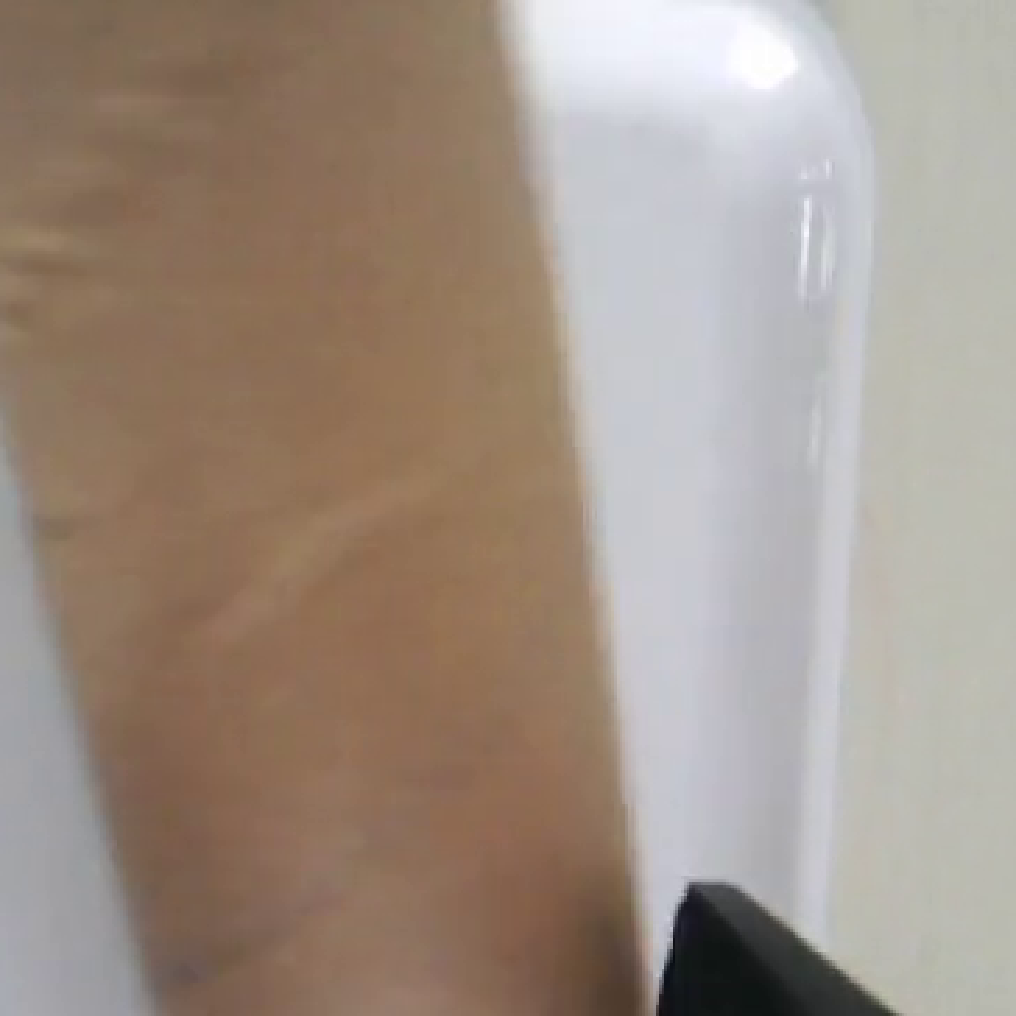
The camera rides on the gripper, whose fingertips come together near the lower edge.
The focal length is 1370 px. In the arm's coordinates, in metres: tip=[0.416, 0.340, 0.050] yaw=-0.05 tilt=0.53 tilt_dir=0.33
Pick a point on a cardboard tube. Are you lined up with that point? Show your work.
Cardboard tube: at (238, 221)
Where the gripper would land: (141, 827)
Error right in the image ≈ 0.010 m
Error up in the image ≈ 0.068 m
Image right, in the arm's axes = (cos(yaw), sin(yaw)) = (cos(-0.05), sin(-0.05)) = (0.999, -0.050)
Image up, in the arm's axes = (-sin(yaw), cos(yaw)) = (0.050, 0.999)
Move = error right × image right + error up × image up = 0.010 × (0.999, -0.050) + 0.068 × (0.050, 0.999) = (0.013, 0.067) m
New position = tip + move = (0.416, 0.340) + (0.013, 0.067) = (0.429, 0.407) m
Length of the move = √(0.013² + 0.067²) = 0.068 m
Lined up (within 0.02 m)? 0.068 ≥ 0.02, so no
